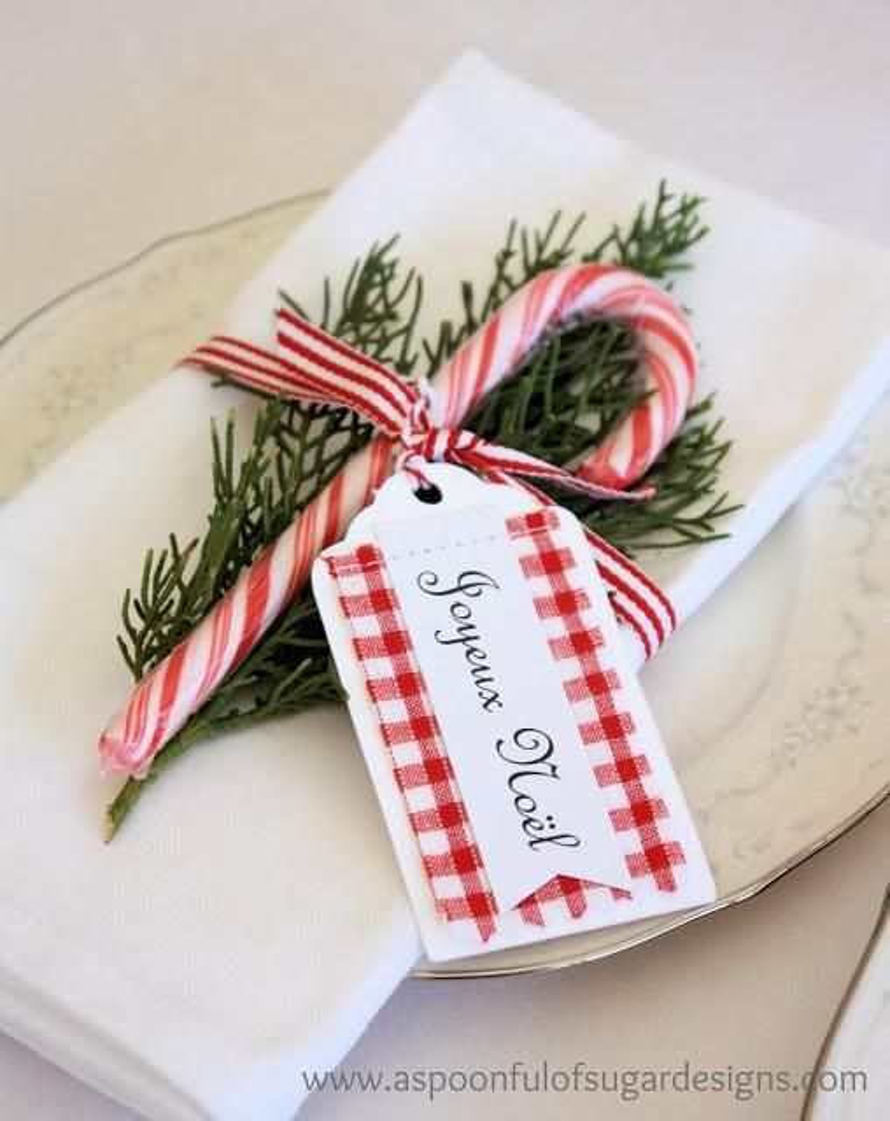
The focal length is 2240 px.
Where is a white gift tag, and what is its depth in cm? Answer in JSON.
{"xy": [503, 720], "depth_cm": 41.3}
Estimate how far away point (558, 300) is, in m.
0.469
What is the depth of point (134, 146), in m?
0.598
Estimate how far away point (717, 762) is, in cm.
44.1
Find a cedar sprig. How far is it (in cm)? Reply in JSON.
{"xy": [333, 437], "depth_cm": 47.7}
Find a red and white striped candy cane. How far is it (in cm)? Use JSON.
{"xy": [374, 465], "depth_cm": 44.4}
